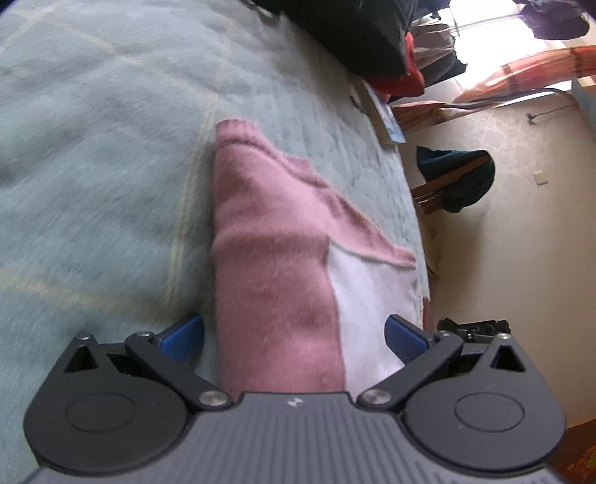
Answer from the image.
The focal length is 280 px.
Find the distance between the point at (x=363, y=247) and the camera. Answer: 0.232 metres.
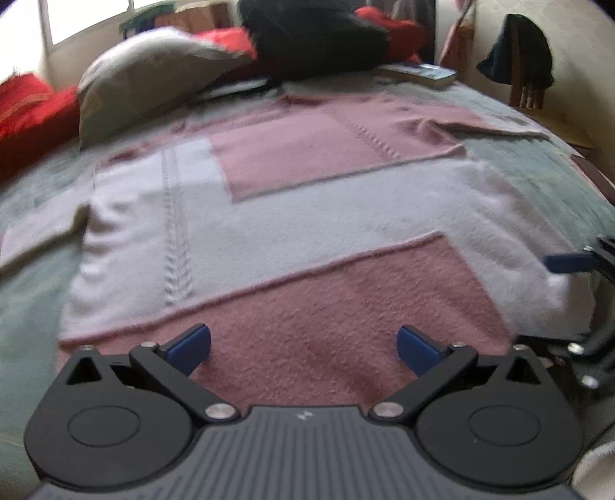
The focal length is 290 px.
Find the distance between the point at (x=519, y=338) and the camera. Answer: 0.148 metres.
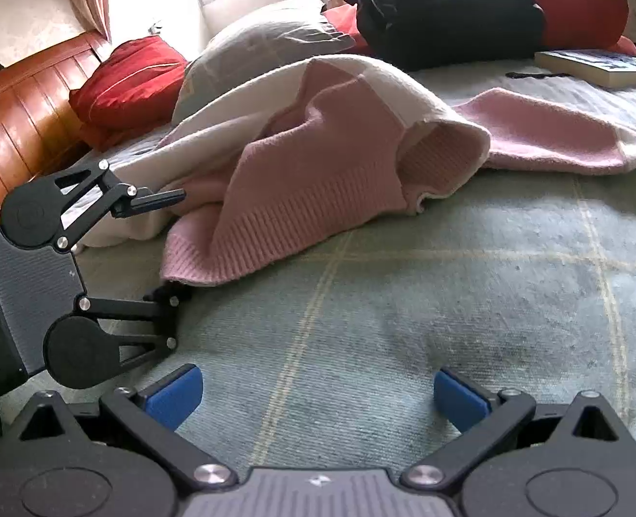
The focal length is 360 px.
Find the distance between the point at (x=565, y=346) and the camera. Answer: 0.132 metres.
